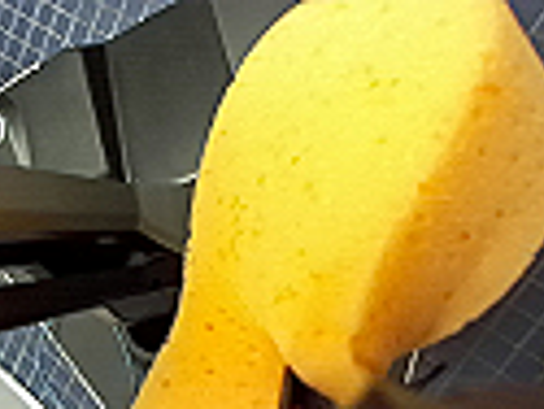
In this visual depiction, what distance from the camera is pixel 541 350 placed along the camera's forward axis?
24.81 inches

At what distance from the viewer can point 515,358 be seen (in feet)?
2.105

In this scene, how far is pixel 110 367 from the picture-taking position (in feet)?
1.514

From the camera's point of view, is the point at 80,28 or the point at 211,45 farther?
the point at 80,28

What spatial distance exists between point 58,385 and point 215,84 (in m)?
0.865

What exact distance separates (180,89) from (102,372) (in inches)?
14.50

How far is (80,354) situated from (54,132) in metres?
0.293

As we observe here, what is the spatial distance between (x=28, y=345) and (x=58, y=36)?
2.440 feet

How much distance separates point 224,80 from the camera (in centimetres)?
45.2

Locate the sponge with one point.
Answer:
(372, 184)

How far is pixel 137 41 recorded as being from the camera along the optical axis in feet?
1.681

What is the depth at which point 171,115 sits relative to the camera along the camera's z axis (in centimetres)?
47.4

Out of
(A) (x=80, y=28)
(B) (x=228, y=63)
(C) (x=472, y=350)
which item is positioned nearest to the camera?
(B) (x=228, y=63)

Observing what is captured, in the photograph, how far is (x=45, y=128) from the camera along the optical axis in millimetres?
503

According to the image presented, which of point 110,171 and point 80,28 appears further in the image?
point 80,28

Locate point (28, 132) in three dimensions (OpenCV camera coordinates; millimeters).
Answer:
(-337, -100, 514)

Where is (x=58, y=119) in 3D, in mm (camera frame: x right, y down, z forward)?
(-284, -113, 496)

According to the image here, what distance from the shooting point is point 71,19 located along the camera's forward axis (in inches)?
32.12
